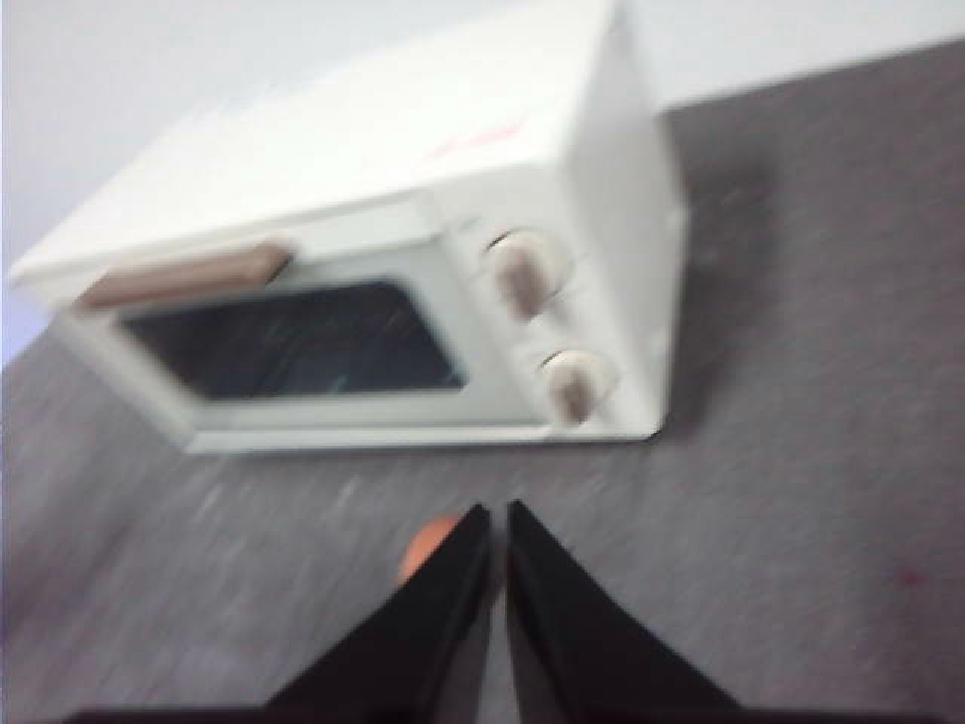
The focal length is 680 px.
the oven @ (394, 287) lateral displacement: 5.0 centimetres left
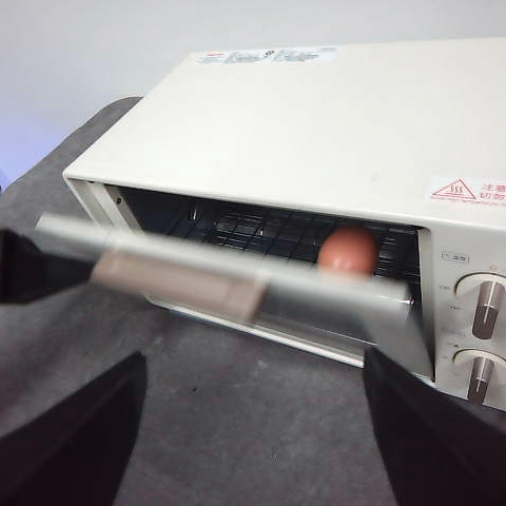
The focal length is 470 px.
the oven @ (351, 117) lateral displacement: 6.8 centimetres right
